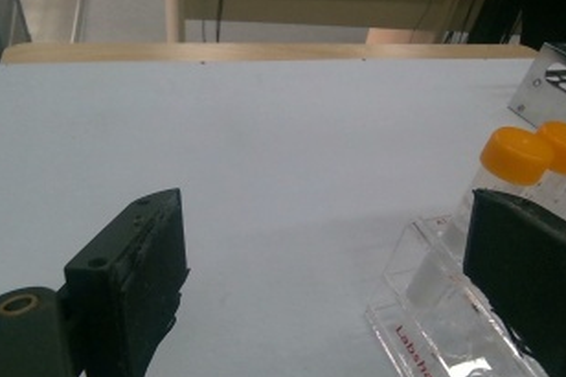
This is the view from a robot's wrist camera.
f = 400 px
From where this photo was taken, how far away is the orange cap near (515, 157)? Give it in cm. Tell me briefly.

The orange cap near (515, 157) is at a depth of 13.0 cm.

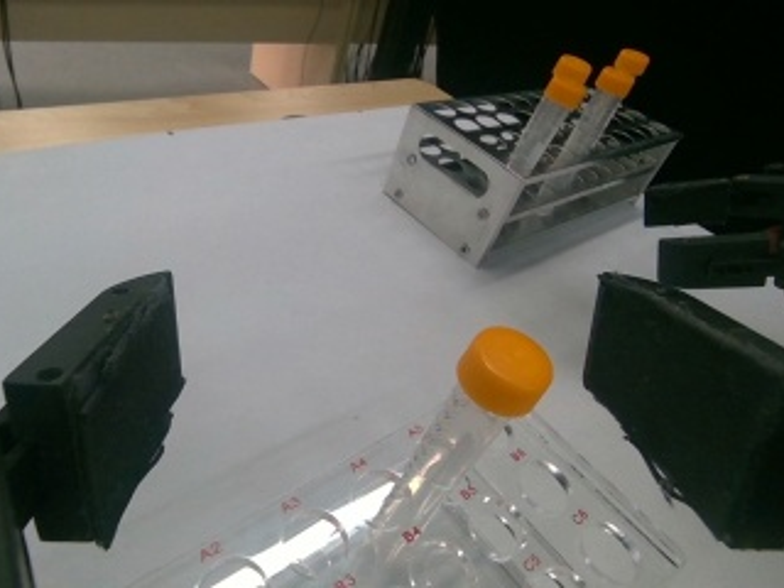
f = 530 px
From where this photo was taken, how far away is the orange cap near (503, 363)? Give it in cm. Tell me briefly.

The orange cap near (503, 363) is at a depth of 12.7 cm.

